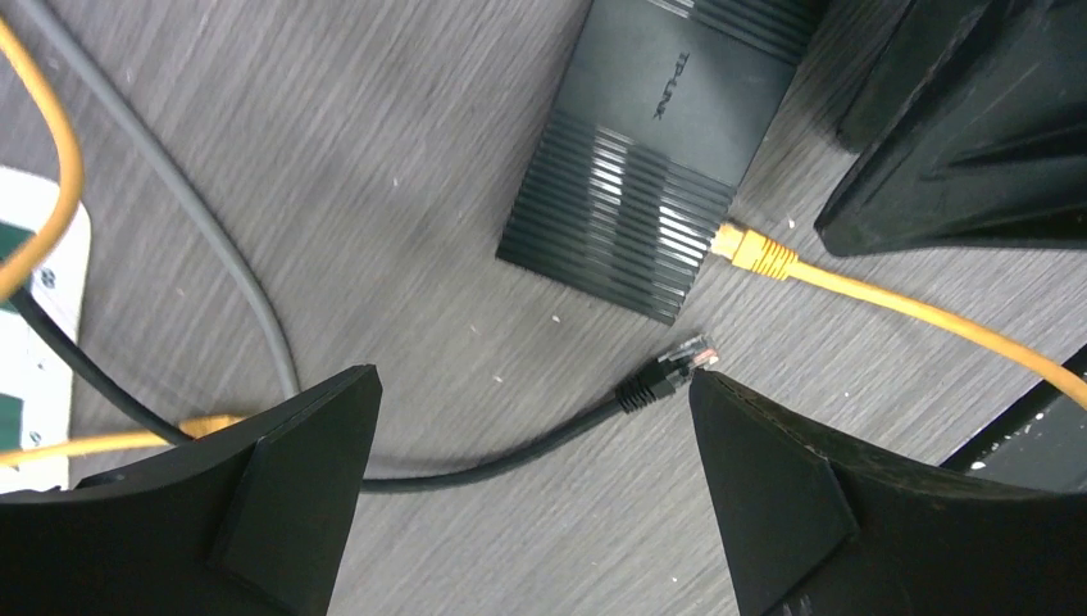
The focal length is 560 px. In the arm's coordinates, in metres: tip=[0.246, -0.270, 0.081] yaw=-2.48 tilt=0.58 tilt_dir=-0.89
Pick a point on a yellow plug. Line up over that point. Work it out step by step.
Yellow plug: pixel (753, 252)
Going straight down, the gripper lands at: (537, 304)
Error right in the image: about 0.077 m
Error up in the image: about 0.024 m
Image right, in the arm's axes = (cos(yaw), sin(yaw)) = (cos(-2.48), sin(-2.48)) = (-0.789, -0.614)
Image up, in the arm's axes = (-sin(yaw), cos(yaw)) = (0.614, -0.789)
Move = error right * image right + error up * image up = 0.077 * (-0.789, -0.614) + 0.024 * (0.614, -0.789) = (-0.046, -0.066) m
Goal = tip + move = (0.246, -0.270) + (-0.046, -0.066) = (0.200, -0.336) m
Length of the move = sqrt((-0.046)^2 + (-0.066)^2) = 0.080 m
Lined up before moving (within 0.02 m)? 0.080 >= 0.02, so no
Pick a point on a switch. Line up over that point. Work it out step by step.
Switch: pixel (655, 141)
Going straight down, the gripper lands at: (537, 304)
Error right in the image: about 0.037 m
Error up in the image: about 0.061 m
Image right, in the arm's axes = (cos(yaw), sin(yaw)) = (cos(-2.48), sin(-2.48)) = (-0.789, -0.614)
Image up, in the arm's axes = (-sin(yaw), cos(yaw)) = (0.614, -0.789)
Move = error right * image right + error up * image up = 0.037 * (-0.789, -0.614) + 0.061 * (0.614, -0.789) = (0.008, -0.071) m
Goal = tip + move = (0.246, -0.270) + (0.008, -0.071) = (0.254, -0.341) m
Length of the move = sqrt(0.008^2 + (-0.071)^2) = 0.071 m
Lined up before moving (within 0.02 m)? 0.071 >= 0.02, so no
